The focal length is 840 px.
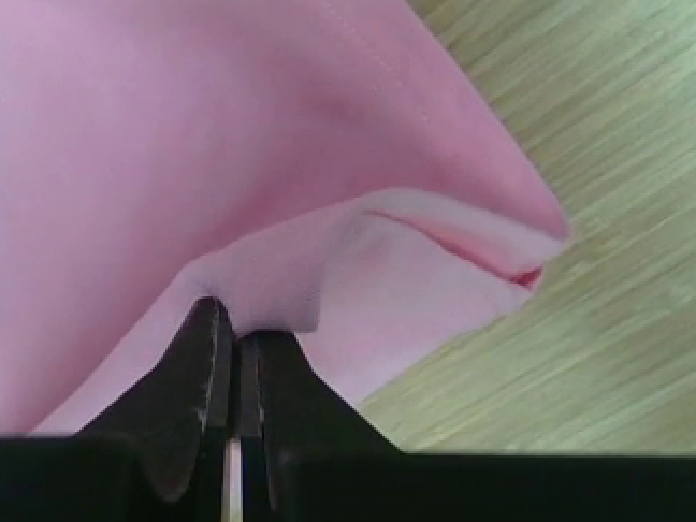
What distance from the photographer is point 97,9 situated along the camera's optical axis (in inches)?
9.09

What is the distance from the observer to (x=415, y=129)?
229 mm

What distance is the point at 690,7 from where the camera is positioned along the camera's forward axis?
0.693 ft

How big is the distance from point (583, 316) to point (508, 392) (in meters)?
0.03

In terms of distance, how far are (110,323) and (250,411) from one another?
0.18 meters

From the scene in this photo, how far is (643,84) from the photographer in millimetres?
218

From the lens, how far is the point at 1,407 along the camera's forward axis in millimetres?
279

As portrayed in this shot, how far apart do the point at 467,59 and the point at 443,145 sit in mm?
23

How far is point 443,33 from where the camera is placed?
0.724 feet

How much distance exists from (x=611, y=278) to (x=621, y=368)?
0.088 feet

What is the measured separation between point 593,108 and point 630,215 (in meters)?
0.03

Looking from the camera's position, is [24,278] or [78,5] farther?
[24,278]

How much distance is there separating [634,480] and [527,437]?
22.6 cm

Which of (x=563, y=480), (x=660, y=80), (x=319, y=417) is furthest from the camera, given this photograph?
(x=660, y=80)

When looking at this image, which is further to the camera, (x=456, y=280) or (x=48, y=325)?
(x=48, y=325)

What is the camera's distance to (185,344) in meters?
0.12

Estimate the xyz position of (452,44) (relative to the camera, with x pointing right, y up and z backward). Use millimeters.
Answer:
(27, 57, -221)

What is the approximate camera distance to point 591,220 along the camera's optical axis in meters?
0.23

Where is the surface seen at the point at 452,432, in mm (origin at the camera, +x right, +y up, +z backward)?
(30, -51, -257)

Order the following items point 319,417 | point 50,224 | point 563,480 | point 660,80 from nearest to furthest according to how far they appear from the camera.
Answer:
1. point 563,480
2. point 319,417
3. point 660,80
4. point 50,224

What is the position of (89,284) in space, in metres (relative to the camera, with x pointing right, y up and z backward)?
(-0.082, -0.007, -0.259)

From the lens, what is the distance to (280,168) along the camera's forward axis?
23.8 centimetres

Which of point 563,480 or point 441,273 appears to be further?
point 441,273
